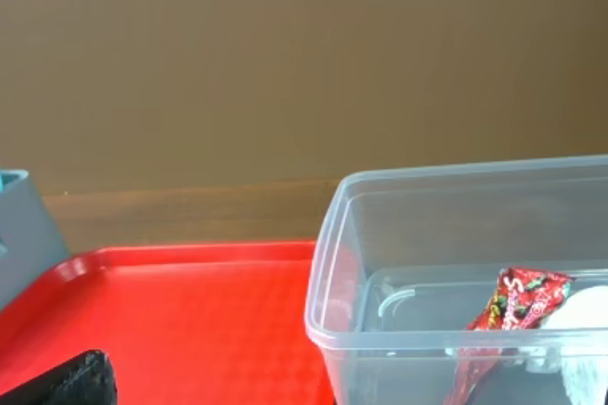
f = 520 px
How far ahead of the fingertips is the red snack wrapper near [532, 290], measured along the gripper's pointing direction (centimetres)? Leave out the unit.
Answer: 21
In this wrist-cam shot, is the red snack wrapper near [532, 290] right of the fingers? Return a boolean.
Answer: true
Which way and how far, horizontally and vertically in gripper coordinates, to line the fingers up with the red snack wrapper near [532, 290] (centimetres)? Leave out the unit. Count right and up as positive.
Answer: [11, -13]
